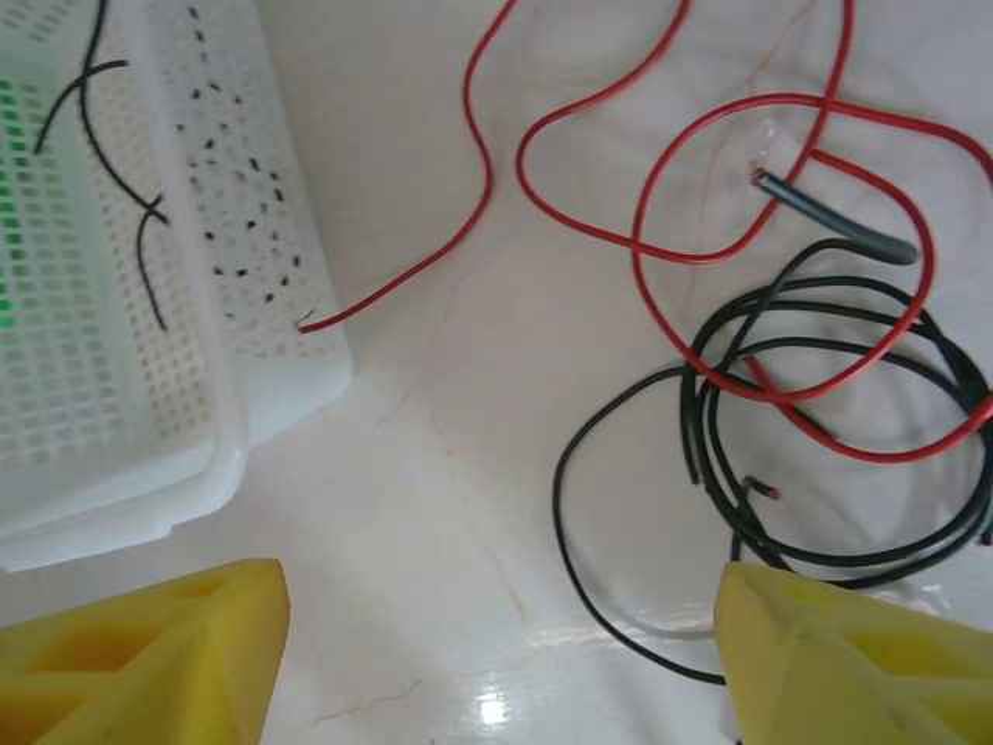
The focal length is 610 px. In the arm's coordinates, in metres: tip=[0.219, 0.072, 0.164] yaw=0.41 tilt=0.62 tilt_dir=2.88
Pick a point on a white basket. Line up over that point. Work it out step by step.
White basket: pixel (129, 427)
Where the gripper would land: (699, 432)
Gap right in the picture ~ -0.348 m
Gap up in the picture ~ -0.030 m
Picture right, in the arm's axes = (cos(yaw), sin(yaw)) = (cos(0.41), sin(0.41)) = (0.917, 0.399)
Picture up, in the arm's axes = (-sin(yaw), cos(yaw)) = (-0.399, 0.917)
Move = gap right * picture right + gap up * picture up = -0.348 * (0.917, 0.399) + (-0.030) * (-0.399, 0.917) = (-0.307, -0.166) m
Target = tip + move = (0.219, 0.072) + (-0.307, -0.166) = (-0.088, -0.094) m
Distance to move = sqrt((-0.307)**2 + (-0.166)**2) = 0.349 m
Lined up before moving (within 0.02 m)? 0.349 >= 0.02, so no
